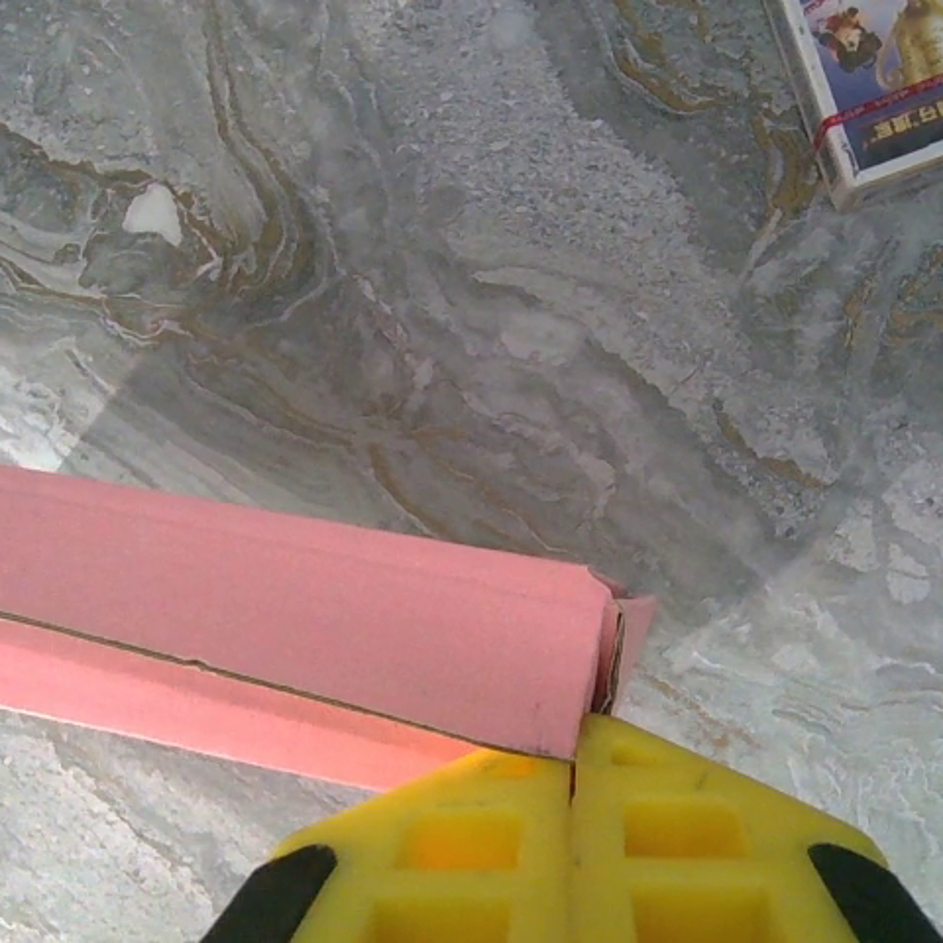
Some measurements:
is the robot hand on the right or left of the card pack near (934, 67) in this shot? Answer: left
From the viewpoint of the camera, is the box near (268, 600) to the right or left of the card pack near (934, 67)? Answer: left
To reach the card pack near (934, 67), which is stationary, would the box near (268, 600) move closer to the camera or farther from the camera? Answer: farther
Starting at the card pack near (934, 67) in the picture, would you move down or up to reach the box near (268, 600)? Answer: down
